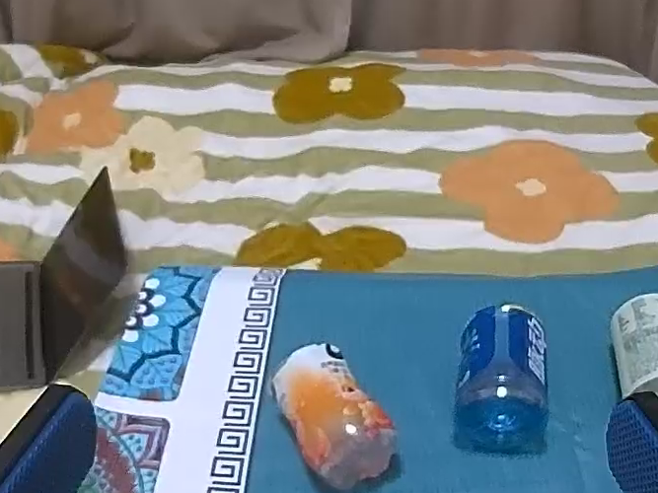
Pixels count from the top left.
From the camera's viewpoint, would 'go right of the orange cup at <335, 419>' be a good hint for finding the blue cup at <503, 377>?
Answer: yes
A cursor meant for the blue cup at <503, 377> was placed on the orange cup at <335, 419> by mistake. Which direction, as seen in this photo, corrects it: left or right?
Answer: right
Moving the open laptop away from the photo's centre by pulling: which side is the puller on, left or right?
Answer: left
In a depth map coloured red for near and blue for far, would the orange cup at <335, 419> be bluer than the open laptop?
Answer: no
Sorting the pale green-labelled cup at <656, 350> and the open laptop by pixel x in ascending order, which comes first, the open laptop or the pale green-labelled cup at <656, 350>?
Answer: the open laptop
